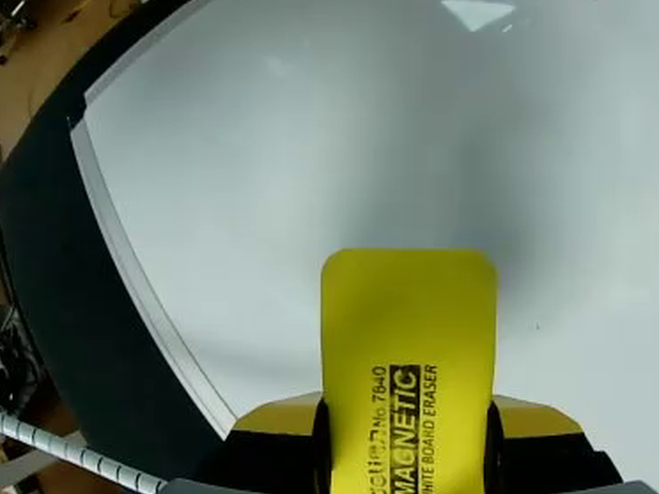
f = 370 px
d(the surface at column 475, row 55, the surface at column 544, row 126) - 5.8 centimeters
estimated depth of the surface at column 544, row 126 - 17.3 centimeters
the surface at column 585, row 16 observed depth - 17.2 centimeters
